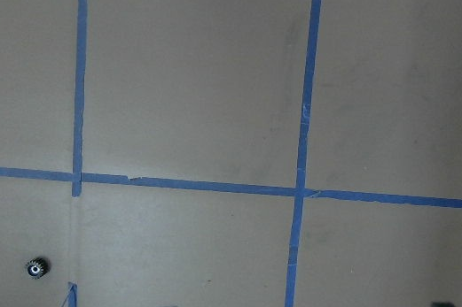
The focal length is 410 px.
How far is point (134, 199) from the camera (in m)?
0.456
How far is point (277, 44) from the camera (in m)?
0.440
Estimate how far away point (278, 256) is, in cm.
46.9
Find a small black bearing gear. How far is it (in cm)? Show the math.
Pixel: (37, 267)
Edges: (28, 273), (48, 262)
Size in the image = sqrt((48 - 28)^2 + (273 - 262)^2) = 23 px
True size: about 2.4 cm
Depth = focal length * true size / size in the image = 410 * 2.4 / 23 = 42.8 cm
